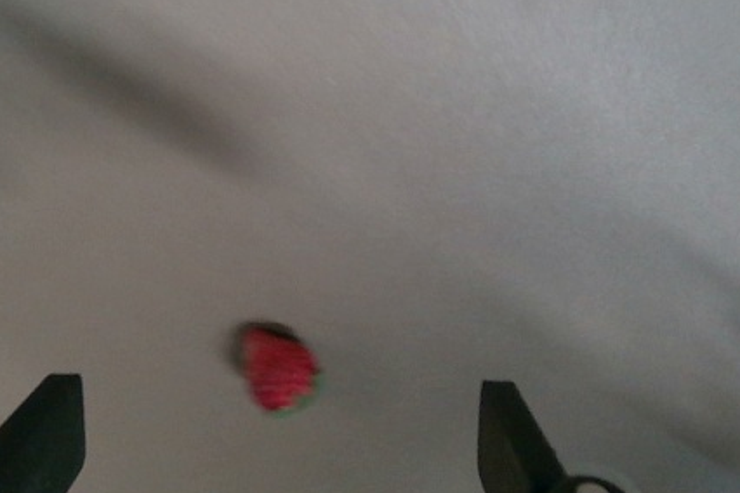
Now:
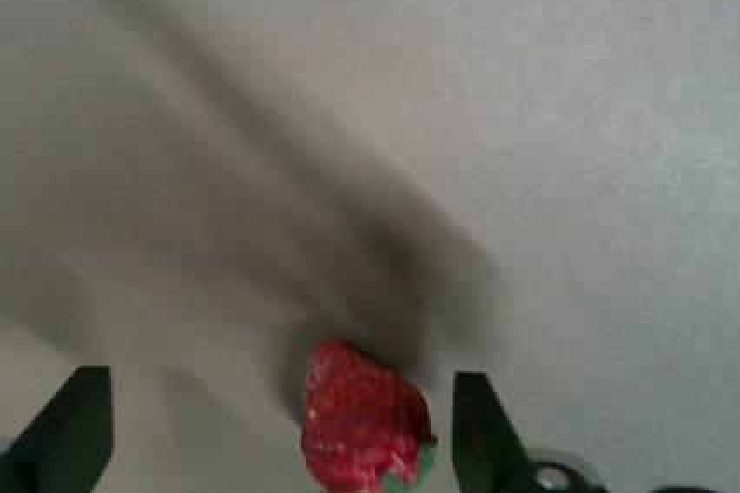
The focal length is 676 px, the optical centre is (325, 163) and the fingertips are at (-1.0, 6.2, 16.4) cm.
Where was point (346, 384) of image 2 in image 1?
[264, 352]
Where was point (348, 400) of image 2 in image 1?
[271, 364]
